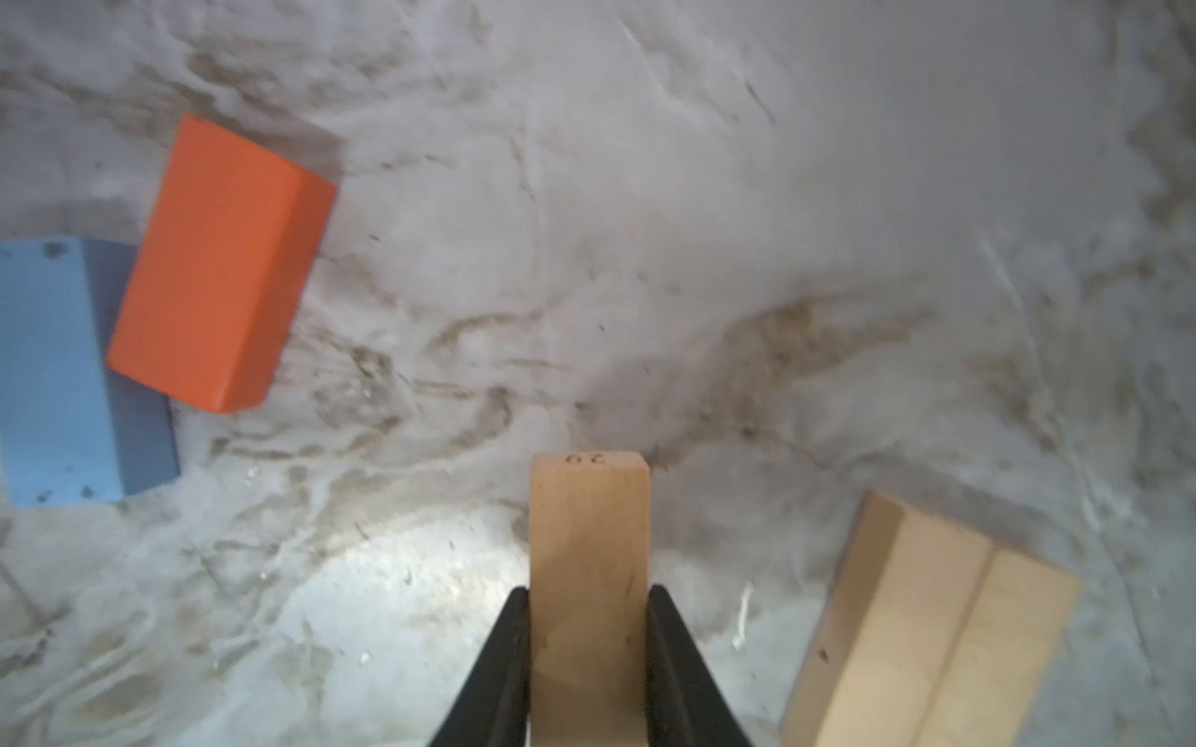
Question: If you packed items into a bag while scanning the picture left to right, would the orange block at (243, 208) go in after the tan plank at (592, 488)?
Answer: no

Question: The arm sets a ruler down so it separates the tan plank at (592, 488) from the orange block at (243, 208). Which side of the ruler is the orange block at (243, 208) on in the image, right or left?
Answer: left

